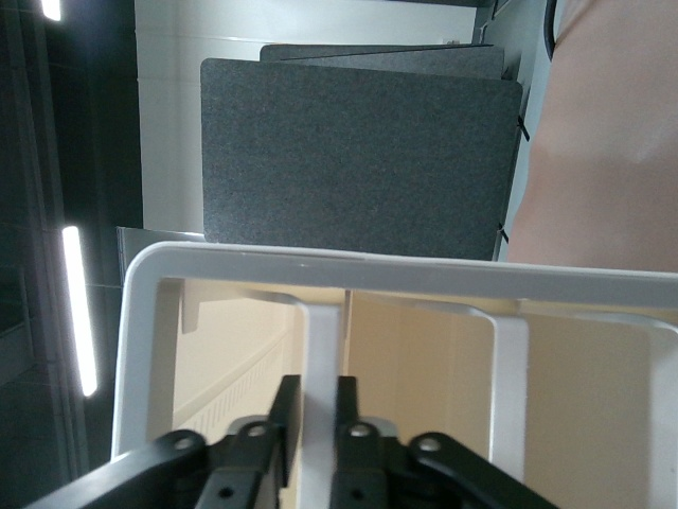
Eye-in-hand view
Straight-line distance, the point at (360, 356) to the point at (160, 402)? Measure in inches. Format: JSON
=> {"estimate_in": 3.5}
Can you tell how far the point at (160, 402) is from the camera? Measure in inches. Format: JSON
=> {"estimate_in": 5.9}
What's the depth to the point at (636, 262)? Measure in inches. Format: JSON
=> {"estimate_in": 12.4}
Please tell me the depth of the point at (319, 178) as seen from the camera. Measure in inches. Format: JSON
=> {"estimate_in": 100.0}
Which is the more distant of the point at (308, 253) and the point at (360, 356)? Format: JSON
=> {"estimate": "point at (360, 356)"}
